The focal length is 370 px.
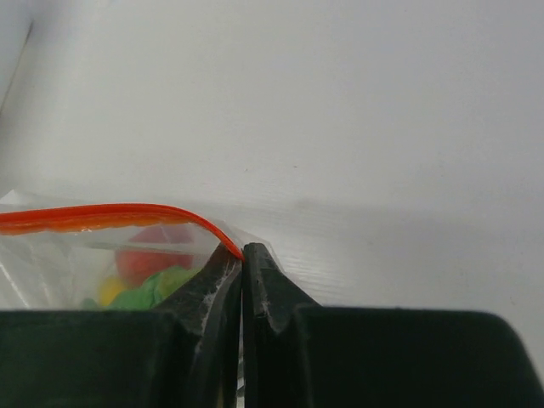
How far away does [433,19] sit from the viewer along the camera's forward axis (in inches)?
15.91

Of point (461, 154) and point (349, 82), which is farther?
point (349, 82)

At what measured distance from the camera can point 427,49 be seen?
1.292 feet

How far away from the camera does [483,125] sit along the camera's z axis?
35.8 centimetres

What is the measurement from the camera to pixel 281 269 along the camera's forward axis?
0.35 meters

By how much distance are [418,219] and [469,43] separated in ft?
0.65

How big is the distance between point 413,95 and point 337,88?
0.08 metres

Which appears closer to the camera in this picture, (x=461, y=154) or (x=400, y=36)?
(x=461, y=154)

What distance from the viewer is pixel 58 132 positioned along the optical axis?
0.45 m

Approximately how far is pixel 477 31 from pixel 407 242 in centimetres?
23.8

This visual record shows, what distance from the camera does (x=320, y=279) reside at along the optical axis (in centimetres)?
33.8

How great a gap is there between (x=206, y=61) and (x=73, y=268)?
0.29m

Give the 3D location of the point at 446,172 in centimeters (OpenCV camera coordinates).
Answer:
(16.2, -3.0, 35.0)

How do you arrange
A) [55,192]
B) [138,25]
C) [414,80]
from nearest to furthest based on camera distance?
1. [414,80]
2. [55,192]
3. [138,25]

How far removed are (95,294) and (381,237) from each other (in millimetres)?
293

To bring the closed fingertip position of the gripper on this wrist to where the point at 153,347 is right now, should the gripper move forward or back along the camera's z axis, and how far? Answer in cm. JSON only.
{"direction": "back", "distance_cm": 10.8}

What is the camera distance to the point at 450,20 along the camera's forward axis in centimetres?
40.0

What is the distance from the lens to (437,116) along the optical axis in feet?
1.21

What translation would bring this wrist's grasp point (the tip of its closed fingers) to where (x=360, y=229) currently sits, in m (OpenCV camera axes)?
(0.094, 0.006, 0.198)

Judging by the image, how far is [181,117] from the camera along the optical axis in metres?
0.42

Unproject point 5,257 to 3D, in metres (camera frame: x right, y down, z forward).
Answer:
(-0.311, 0.062, 0.406)

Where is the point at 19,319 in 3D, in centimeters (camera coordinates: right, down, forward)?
(-2.4, 1.1, 3.3)

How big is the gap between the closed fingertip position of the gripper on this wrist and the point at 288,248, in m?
0.21

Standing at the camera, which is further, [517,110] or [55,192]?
[55,192]

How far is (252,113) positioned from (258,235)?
0.14m

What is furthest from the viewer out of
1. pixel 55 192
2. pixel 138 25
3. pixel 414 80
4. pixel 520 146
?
pixel 138 25

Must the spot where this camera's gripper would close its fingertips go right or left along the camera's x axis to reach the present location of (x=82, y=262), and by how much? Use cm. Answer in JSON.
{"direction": "left", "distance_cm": 19.5}
